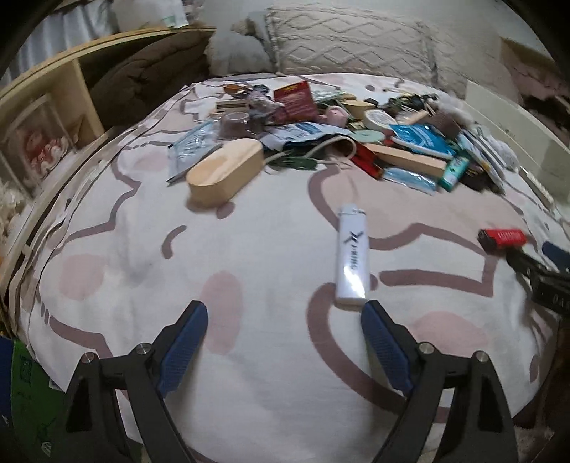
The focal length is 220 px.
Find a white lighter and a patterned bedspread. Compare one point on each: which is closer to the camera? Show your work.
White lighter: pixel (353, 277), depth ≈ 12.1 cm
Patterned bedspread: pixel (285, 380), depth ≈ 9.1 cm
Depths: 9.1 < 12.1
Closer to the camera: patterned bedspread
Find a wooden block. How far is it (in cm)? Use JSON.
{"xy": [416, 163], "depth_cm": 17.6}
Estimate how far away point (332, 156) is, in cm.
21.1
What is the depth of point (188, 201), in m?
0.172
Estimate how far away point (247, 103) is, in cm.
27.6
